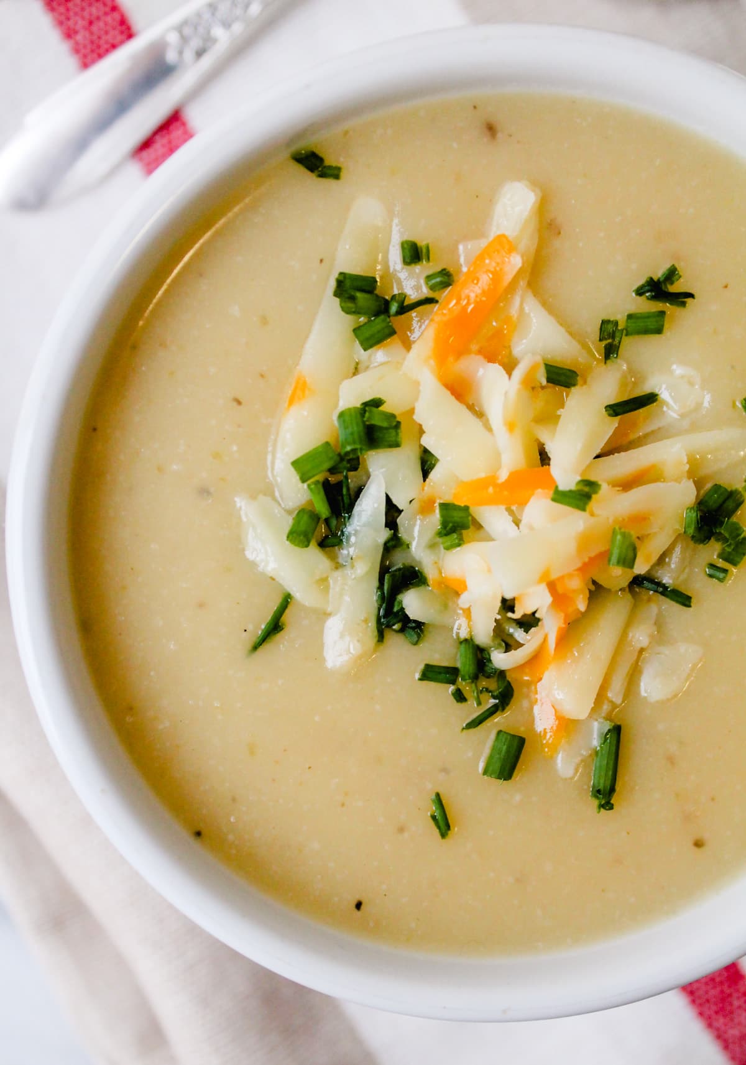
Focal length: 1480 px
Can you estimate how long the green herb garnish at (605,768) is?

1.3 cm

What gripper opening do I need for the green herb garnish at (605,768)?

0.3 cm

